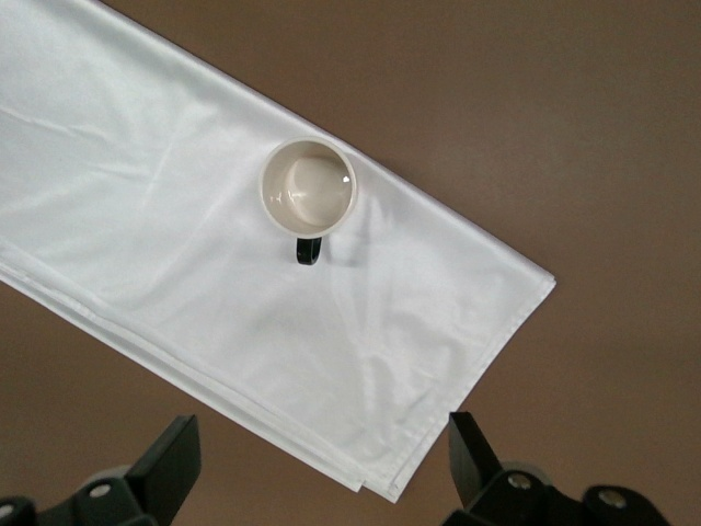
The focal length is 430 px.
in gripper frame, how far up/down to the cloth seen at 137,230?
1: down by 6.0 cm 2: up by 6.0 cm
2
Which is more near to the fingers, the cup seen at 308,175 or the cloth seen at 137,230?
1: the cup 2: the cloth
1
